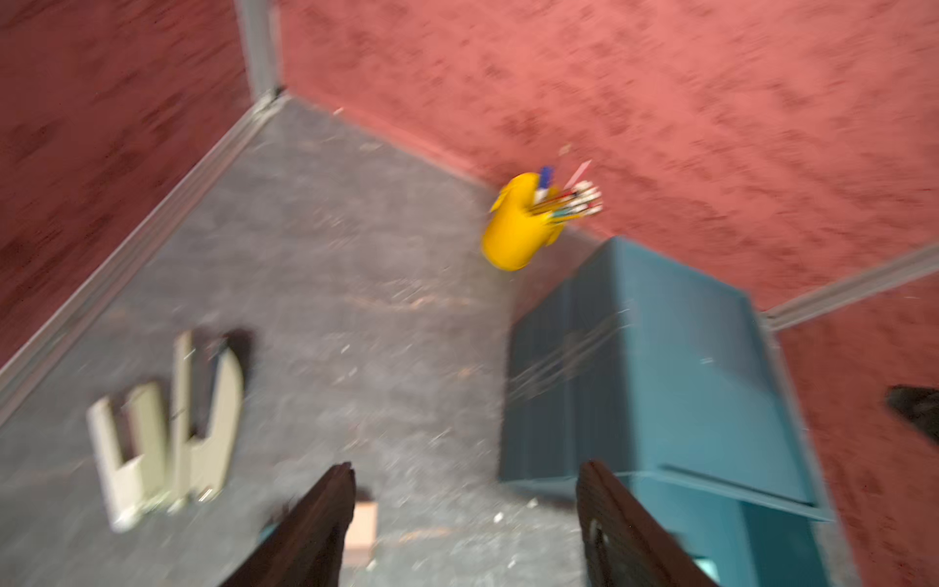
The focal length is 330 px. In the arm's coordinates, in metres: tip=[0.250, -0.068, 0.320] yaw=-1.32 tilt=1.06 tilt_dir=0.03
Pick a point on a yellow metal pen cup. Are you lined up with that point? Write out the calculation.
Yellow metal pen cup: at (520, 231)
Going straight down, the gripper lands at: (359, 498)
Offset right in the image ≈ 0.172 m
Offset up in the image ≈ 0.319 m
Image right, in the arm's axes = (cos(yaw), sin(yaw)) = (cos(-1.32), sin(-1.32)) = (0.248, -0.969)
Image up, in the arm's axes = (-sin(yaw), cos(yaw)) = (0.969, 0.248)
Move = offset right * image right + offset up * image up = 0.172 * (0.248, -0.969) + 0.319 * (0.969, 0.248) = (0.352, -0.088) m
Target = tip + move = (0.250, -0.068) + (0.352, -0.088) = (0.602, -0.156) m
Length of the move = sqrt(0.352^2 + (-0.088)^2) = 0.363 m
Lined up (within 0.02 m)? 0.363 >= 0.02, so no
